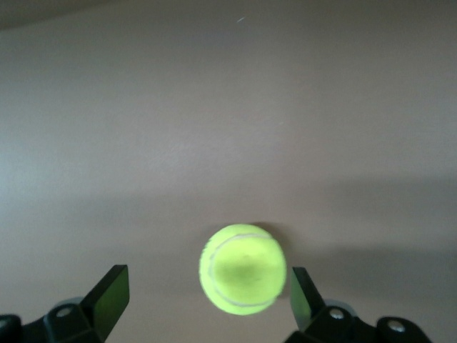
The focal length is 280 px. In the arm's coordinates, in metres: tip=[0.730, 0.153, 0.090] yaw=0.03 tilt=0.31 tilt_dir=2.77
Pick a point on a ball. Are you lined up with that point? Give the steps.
Ball: at (243, 269)
Going straight down, the gripper lands at: (233, 251)
Offset right in the picture ≈ 0.009 m
Offset up in the picture ≈ -0.012 m
Picture right, in the arm's axes = (cos(yaw), sin(yaw)) = (cos(0.03), sin(0.03)) = (1.000, 0.030)
Picture up, in the arm's axes = (-sin(yaw), cos(yaw)) = (-0.030, 1.000)
Move = offset right * picture right + offset up * picture up = 0.009 * (1.000, 0.030) + (-0.012) * (-0.030, 1.000) = (0.009, -0.012) m
Goal = tip + move = (0.730, 0.153) + (0.009, -0.012) = (0.739, 0.141) m
Length of the move = sqrt(0.009^2 + (-0.012)^2) = 0.015 m
Lined up (within 0.02 m)? 0.015 < 0.02, so yes
